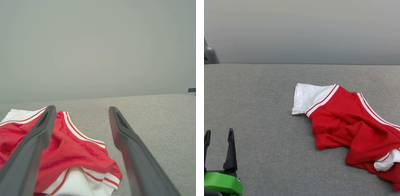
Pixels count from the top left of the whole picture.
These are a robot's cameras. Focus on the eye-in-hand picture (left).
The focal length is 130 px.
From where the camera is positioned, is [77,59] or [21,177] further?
[77,59]

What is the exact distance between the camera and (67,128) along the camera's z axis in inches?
12.58

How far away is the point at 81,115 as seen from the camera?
380 millimetres

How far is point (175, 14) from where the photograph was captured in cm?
54.3

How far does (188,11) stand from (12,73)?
32.68 inches

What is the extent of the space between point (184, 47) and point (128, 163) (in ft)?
2.187

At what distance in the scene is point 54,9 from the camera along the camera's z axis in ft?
1.744

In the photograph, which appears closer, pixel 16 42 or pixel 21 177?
pixel 21 177

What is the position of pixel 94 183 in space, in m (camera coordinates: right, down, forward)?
(-0.005, 0.118, 0.185)

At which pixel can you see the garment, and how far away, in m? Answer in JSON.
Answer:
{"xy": [56, 152], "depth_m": 0.178}

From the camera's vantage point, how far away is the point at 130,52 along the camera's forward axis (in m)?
0.610

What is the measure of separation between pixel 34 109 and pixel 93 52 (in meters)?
0.361

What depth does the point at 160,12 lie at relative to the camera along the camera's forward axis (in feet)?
1.772

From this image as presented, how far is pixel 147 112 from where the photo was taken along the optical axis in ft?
1.269

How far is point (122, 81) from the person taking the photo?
2.199 feet

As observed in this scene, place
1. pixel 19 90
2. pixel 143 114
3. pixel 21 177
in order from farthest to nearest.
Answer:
1. pixel 19 90
2. pixel 143 114
3. pixel 21 177

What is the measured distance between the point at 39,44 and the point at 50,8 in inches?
6.35

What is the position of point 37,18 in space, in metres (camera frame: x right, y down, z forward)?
(-0.263, -0.349, 0.546)
